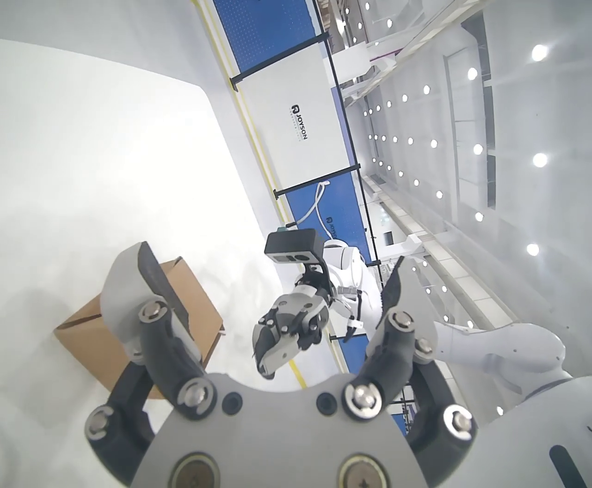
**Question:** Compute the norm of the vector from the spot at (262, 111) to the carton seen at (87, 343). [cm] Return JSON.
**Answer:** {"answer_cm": 296.2}

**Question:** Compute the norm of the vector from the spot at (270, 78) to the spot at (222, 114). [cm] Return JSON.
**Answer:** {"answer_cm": 84.7}

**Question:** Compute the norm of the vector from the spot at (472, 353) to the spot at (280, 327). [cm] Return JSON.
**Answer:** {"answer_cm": 45.3}

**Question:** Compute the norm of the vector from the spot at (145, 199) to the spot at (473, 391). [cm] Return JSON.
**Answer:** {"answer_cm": 692.3}

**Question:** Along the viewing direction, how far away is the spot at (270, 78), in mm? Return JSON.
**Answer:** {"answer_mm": 2410}

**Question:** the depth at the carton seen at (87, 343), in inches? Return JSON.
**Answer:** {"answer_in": 6.1}

